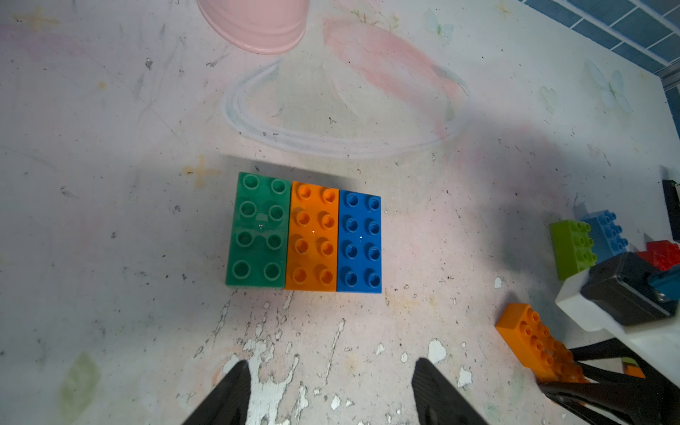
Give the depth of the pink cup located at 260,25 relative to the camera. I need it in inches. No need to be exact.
7 inches
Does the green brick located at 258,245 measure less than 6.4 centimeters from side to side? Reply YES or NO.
YES
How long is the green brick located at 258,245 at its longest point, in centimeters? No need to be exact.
6 centimeters
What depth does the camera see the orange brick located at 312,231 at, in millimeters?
151 millimeters
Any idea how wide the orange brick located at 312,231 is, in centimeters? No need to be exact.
3 centimeters
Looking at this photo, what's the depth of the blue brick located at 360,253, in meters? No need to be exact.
0.16 meters
